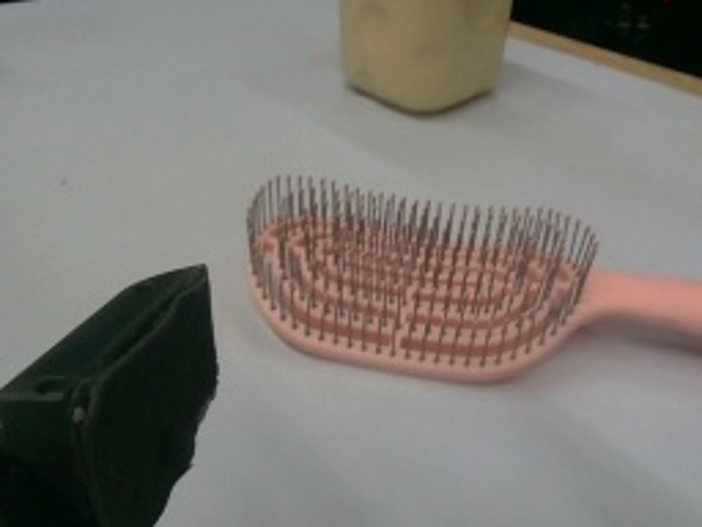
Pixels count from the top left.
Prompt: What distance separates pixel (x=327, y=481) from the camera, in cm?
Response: The range from the camera to pixel (x=327, y=481) is 16.6 centimetres.

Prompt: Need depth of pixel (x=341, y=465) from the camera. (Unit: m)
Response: The z-distance from the camera to pixel (x=341, y=465) is 0.170 metres.

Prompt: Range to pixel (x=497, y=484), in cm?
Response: Pixel (x=497, y=484) appears at a camera distance of 16.2 centimetres.

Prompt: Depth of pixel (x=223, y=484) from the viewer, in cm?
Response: In camera coordinates, pixel (x=223, y=484) has a depth of 16.6 centimetres.

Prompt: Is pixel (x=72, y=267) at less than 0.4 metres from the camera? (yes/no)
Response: yes

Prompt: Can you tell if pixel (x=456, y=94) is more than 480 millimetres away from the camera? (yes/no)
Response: no

